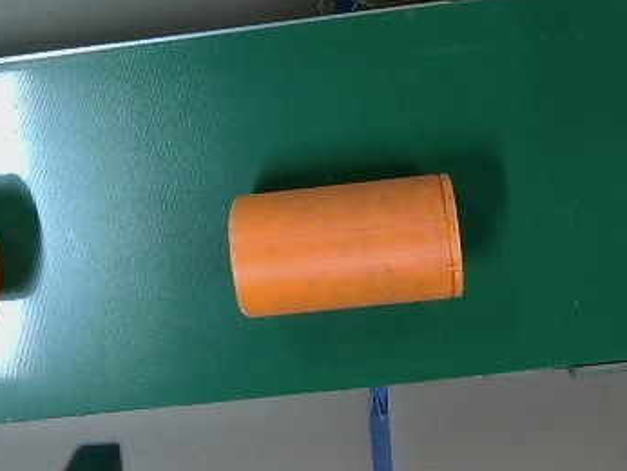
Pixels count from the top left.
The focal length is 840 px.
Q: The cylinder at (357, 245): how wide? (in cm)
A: about 4.5 cm
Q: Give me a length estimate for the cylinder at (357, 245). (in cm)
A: about 8.2 cm
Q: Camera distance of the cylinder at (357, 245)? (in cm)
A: about 29.8 cm
